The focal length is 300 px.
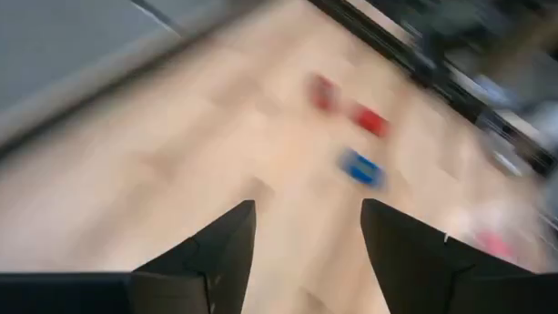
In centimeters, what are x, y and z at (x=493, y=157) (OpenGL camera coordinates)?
(46.3, -0.2, -61.8)

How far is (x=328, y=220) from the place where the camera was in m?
0.39

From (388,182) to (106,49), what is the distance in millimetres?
455

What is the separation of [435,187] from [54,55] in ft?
1.98

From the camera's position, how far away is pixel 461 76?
27.35 inches

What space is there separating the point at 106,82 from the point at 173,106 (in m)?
0.08

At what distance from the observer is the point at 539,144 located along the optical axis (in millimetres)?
573

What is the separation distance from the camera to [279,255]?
345 millimetres

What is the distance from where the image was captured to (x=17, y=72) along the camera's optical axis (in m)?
0.34

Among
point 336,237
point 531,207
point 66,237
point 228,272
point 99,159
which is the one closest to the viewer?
point 228,272

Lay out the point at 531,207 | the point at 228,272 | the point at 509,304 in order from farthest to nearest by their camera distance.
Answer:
the point at 531,207, the point at 228,272, the point at 509,304

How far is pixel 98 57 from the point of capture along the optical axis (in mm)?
385

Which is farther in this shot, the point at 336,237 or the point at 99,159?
the point at 336,237

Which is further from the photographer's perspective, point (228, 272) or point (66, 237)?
point (66, 237)

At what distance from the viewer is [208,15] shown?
50.9 cm

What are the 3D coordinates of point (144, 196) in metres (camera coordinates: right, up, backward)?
(-0.147, -0.043, -0.322)

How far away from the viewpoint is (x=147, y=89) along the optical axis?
39.4 centimetres

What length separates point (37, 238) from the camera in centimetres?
26.9

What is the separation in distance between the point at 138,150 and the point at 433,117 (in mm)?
573

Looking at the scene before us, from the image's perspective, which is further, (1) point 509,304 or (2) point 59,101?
(2) point 59,101

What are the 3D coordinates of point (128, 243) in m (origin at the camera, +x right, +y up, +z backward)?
(-0.149, -0.086, -0.294)

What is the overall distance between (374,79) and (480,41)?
0.23 meters

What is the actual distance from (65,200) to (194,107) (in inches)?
7.28
